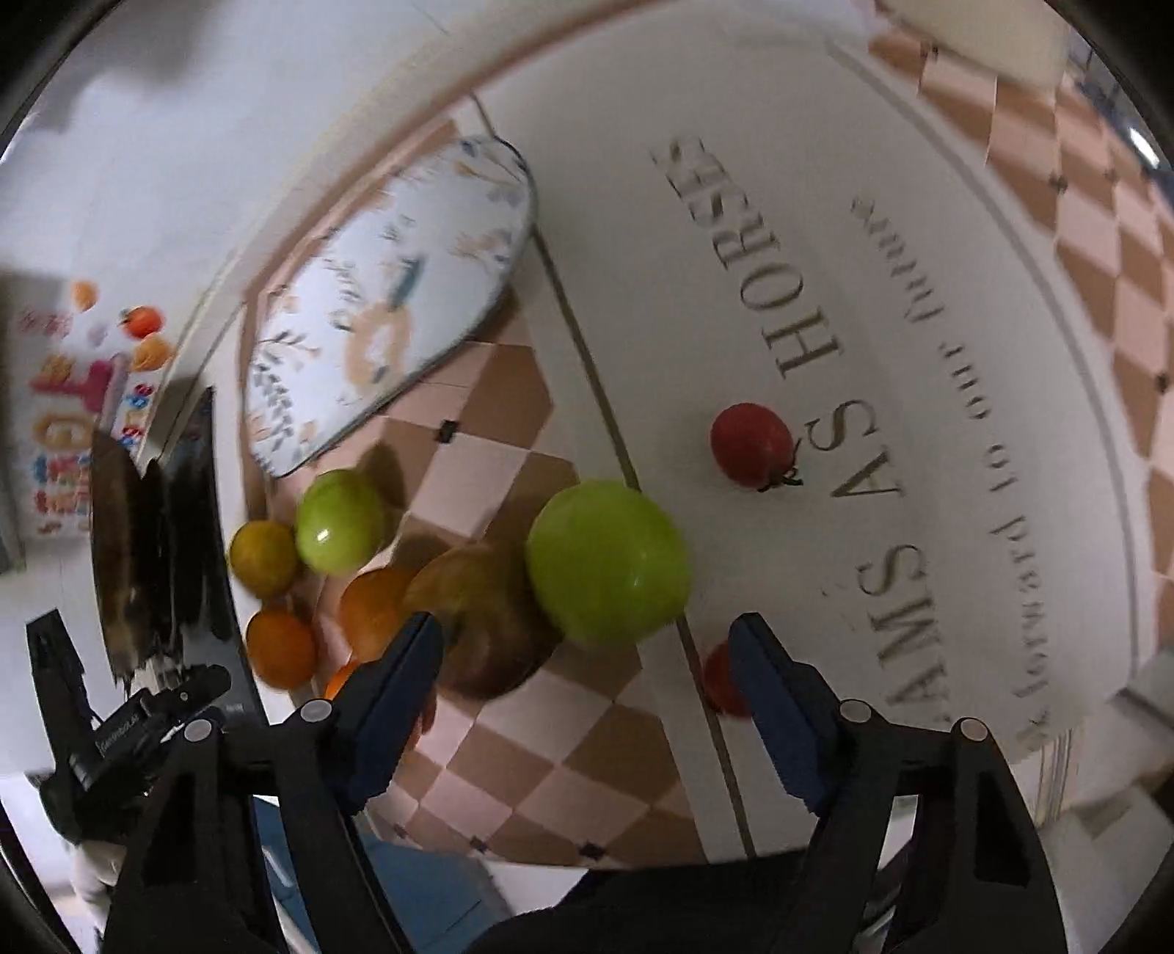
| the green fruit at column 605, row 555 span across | 5 cm |
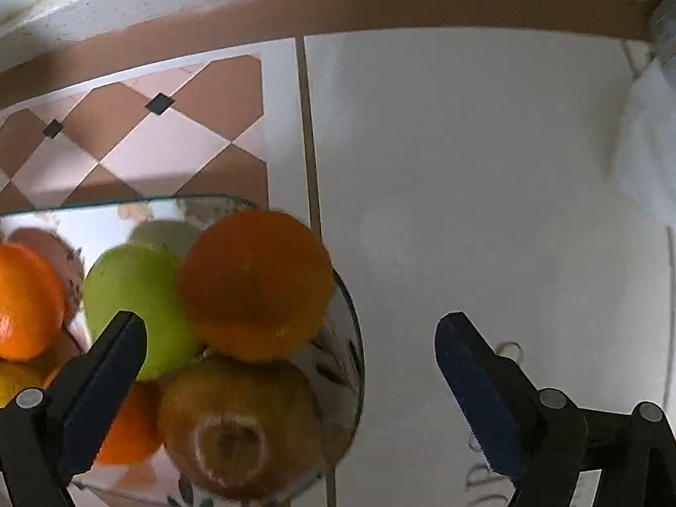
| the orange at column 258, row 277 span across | 5 cm |
